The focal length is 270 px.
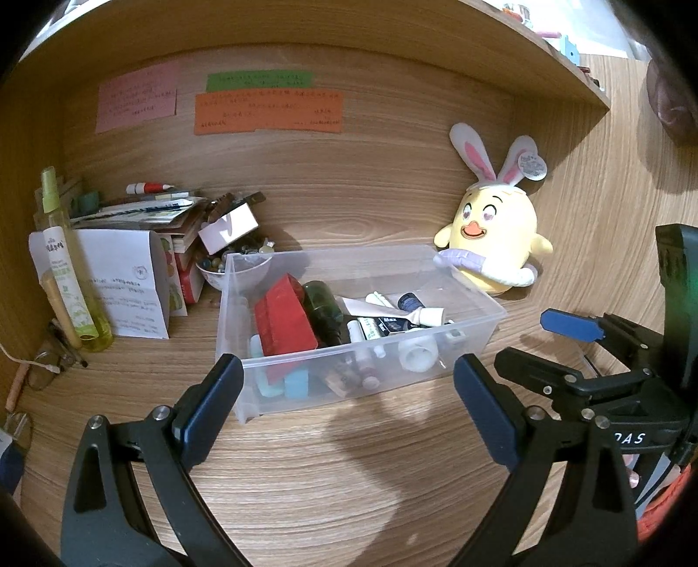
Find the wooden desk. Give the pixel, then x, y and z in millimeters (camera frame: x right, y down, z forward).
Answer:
[349,480], at (0, 144, 158)

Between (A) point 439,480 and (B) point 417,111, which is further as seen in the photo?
(B) point 417,111

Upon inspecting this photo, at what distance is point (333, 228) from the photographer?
1.352ft

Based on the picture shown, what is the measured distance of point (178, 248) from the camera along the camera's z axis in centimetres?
25.7

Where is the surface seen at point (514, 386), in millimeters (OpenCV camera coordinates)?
(180, 112, 238)

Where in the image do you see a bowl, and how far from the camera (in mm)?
(217, 277), 294 mm

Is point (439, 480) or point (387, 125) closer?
point (439, 480)

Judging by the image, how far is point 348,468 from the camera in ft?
0.549

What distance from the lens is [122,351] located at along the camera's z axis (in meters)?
0.221

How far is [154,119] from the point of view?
245 mm

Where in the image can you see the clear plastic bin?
(358, 349)

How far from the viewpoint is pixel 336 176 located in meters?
0.371

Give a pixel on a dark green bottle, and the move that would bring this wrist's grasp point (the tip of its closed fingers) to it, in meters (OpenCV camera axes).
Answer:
(323, 310), offset (-0.026, -0.008, 0.140)

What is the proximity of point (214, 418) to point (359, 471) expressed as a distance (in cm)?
14.0

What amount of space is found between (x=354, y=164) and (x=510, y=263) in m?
0.265

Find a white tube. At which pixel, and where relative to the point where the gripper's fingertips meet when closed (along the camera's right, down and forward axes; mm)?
(393,312), offset (48, -4, 157)

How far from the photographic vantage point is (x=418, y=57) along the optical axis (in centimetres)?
27.5

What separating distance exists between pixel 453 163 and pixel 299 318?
0.366 m

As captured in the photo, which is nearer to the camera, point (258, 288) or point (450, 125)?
point (258, 288)

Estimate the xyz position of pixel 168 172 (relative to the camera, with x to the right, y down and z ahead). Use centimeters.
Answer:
(-25.5, -15.7, 29.3)

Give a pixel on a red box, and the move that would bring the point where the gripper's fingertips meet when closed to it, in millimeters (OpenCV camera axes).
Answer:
[284,323], offset (-58, 1, 104)

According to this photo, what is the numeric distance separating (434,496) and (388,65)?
49.9 centimetres

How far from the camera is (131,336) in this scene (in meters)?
0.243
